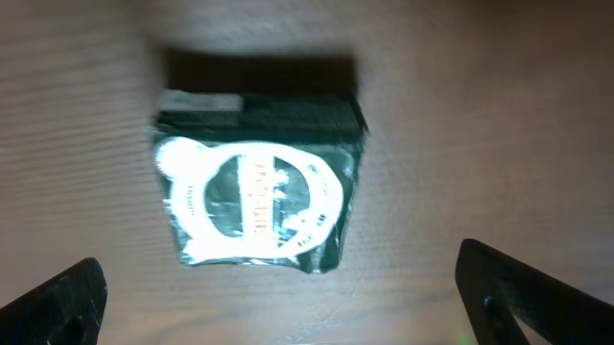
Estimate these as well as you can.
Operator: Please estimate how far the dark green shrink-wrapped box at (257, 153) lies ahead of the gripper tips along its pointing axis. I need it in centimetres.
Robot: About 1.7cm
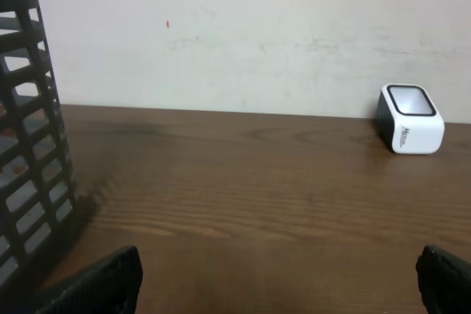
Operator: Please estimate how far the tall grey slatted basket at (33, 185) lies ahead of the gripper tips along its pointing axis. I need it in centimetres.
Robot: About 14.8cm
